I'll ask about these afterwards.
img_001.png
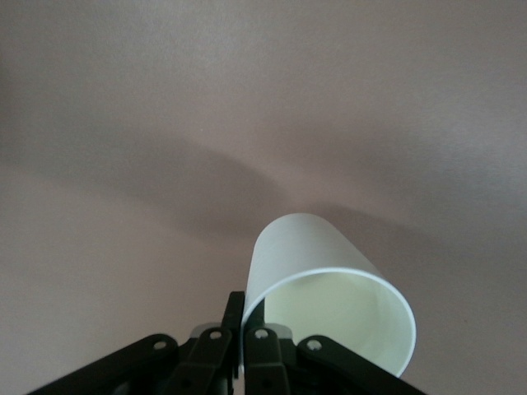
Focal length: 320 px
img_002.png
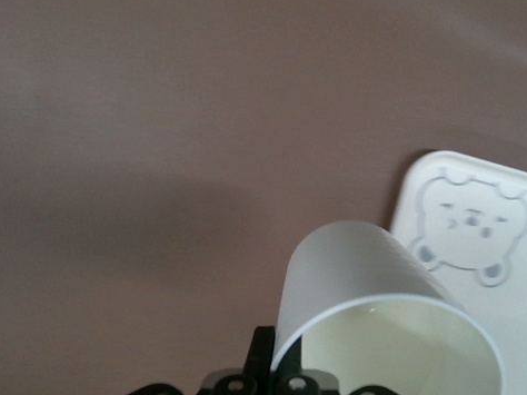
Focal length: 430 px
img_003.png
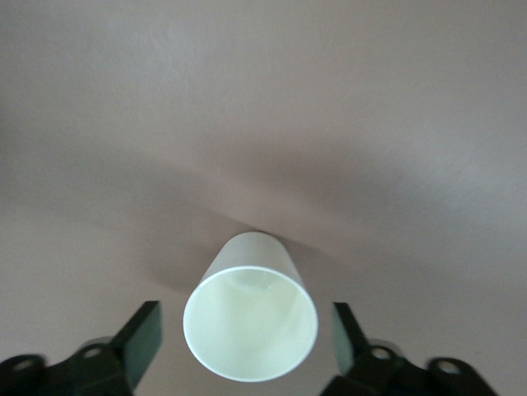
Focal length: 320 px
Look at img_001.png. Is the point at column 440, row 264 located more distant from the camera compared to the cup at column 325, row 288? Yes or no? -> yes
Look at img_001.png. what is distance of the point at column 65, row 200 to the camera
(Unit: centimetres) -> 28.1
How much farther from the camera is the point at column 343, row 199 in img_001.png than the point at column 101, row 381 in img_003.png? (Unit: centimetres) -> 17.2
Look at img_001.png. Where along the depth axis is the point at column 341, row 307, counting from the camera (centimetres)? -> 19.0
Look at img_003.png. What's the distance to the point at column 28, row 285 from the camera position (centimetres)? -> 26.3
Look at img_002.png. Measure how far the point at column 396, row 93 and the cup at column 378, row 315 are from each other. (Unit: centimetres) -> 20.7
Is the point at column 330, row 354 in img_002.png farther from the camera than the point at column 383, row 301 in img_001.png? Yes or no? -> yes
